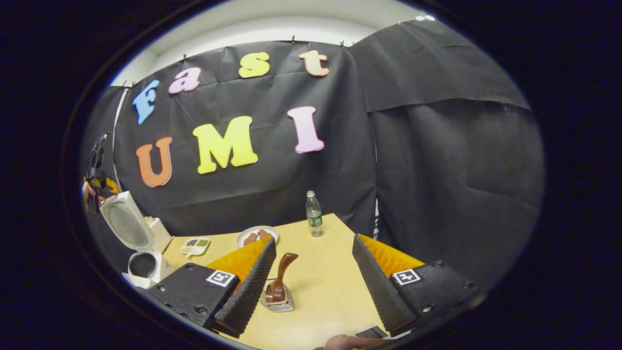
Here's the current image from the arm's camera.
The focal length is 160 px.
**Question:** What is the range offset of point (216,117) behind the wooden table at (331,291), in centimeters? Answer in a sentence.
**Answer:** It's 38.3 cm deeper.

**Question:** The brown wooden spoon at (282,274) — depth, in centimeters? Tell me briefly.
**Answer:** Estimated at 29.3 cm.

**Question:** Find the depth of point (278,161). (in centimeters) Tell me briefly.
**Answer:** Looks like 83.3 cm.

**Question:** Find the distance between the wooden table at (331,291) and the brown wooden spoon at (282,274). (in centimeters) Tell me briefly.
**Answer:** About 16.6 cm.

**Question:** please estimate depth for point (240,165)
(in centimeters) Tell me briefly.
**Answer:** Roughly 78.1 cm.

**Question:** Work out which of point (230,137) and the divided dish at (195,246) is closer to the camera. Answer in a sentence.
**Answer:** The divided dish at (195,246) is the nearer one.

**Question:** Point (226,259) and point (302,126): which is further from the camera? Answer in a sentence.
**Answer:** Point (302,126), it's more distant.

